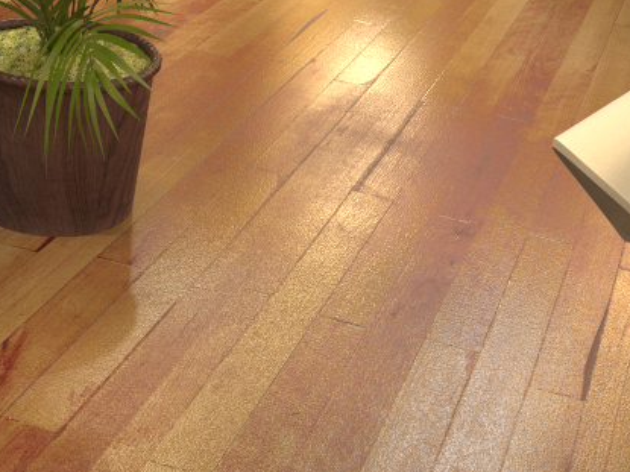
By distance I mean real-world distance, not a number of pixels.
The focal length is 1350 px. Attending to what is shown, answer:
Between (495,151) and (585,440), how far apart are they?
1100 mm

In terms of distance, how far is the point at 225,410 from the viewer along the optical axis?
1.93 m

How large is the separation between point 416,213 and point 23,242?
767mm

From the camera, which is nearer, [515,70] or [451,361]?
[451,361]

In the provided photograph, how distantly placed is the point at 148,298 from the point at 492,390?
0.57 meters

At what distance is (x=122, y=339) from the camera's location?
2.06m

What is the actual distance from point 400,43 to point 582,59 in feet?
1.65

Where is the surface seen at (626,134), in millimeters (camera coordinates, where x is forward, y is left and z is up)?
(1371, -316, 104)

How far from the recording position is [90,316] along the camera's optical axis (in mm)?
2113

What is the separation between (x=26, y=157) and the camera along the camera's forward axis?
88.8 inches

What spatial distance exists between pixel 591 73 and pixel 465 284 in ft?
4.46

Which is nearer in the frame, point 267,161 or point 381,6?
point 267,161

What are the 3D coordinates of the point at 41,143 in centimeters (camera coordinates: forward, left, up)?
(224, 46, 15)

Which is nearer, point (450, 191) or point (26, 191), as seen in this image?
point (26, 191)

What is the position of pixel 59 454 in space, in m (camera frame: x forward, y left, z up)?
(1.79, 0.34, -0.29)

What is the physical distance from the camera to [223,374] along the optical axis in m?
2.01

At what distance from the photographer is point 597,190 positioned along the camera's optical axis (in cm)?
154

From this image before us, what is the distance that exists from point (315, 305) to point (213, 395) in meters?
0.33

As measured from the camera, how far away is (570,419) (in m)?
2.03

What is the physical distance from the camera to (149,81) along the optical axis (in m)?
2.32

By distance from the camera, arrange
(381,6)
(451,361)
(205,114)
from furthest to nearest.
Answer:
(381,6) → (205,114) → (451,361)

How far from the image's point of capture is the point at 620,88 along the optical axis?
3.47m

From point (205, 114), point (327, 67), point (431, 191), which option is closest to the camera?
point (431, 191)
